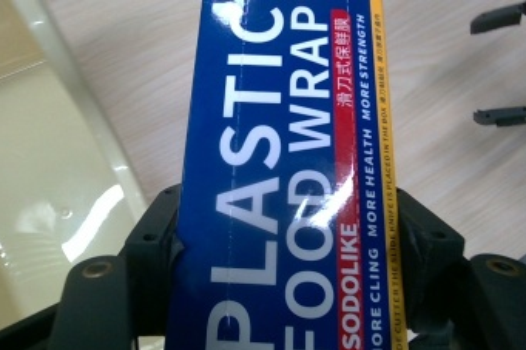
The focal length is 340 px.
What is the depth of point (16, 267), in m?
0.29
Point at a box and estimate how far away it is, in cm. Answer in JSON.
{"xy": [289, 295], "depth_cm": 7.8}
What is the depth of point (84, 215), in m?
0.31
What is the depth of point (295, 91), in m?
0.09
